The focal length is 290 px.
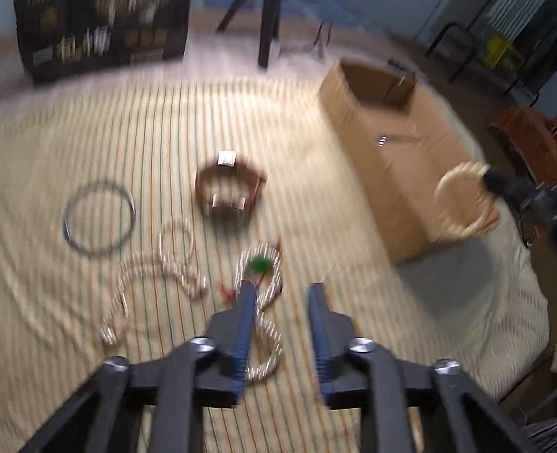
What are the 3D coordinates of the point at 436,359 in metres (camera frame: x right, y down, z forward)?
(0.166, 0.142, 0.246)

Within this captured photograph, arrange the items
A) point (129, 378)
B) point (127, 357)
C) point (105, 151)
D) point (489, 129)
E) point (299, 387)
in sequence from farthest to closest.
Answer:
point (489, 129) → point (105, 151) → point (299, 387) → point (127, 357) → point (129, 378)

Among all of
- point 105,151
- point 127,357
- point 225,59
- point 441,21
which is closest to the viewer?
point 127,357

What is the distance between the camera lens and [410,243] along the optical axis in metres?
0.247

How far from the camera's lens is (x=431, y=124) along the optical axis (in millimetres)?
371

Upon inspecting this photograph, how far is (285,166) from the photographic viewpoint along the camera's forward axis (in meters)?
0.297

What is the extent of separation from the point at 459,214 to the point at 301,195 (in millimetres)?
236

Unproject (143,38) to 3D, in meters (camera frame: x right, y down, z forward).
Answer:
(-0.175, -0.241, 0.282)

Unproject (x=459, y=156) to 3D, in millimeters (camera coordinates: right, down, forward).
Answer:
(254, -97, 336)

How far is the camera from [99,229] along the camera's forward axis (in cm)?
21.2

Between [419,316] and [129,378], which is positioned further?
[419,316]

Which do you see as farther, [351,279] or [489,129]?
[489,129]

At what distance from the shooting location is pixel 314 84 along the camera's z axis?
0.384 metres

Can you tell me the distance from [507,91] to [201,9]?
325.0 centimetres

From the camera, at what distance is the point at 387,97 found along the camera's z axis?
15.61 inches

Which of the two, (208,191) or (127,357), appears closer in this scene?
(127,357)

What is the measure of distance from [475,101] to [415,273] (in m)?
1.995

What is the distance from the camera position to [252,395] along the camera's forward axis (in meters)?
0.193

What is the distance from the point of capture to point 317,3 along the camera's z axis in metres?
0.653

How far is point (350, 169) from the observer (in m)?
0.321

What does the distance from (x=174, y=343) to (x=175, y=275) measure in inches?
2.16

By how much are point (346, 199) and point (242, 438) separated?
0.248 metres

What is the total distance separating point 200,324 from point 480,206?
0.359m
